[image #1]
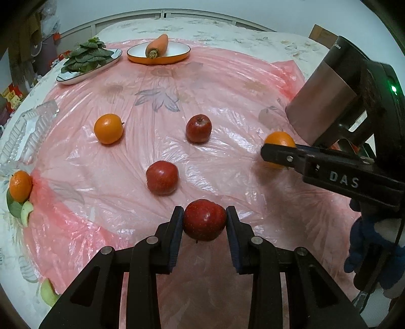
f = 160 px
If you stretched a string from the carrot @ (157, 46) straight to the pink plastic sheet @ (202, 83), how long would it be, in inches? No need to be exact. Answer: 6
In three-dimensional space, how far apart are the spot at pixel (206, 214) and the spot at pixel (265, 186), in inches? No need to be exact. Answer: 4
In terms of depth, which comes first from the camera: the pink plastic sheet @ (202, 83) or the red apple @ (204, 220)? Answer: red apple
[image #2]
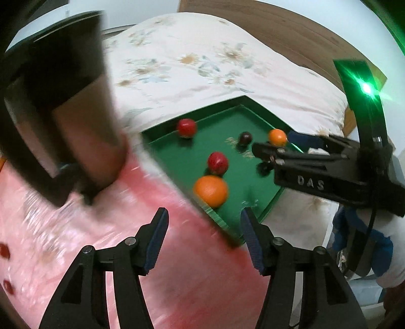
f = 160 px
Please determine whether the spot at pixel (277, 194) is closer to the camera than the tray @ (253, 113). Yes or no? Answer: yes
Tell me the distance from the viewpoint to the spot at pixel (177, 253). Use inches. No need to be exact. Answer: 6
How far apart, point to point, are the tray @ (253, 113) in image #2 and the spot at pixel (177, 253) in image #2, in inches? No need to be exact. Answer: 14
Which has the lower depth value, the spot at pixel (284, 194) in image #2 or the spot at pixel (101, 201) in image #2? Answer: spot at pixel (101, 201) in image #2
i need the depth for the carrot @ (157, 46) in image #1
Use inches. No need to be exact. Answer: 10
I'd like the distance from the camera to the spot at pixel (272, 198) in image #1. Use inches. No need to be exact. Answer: 6
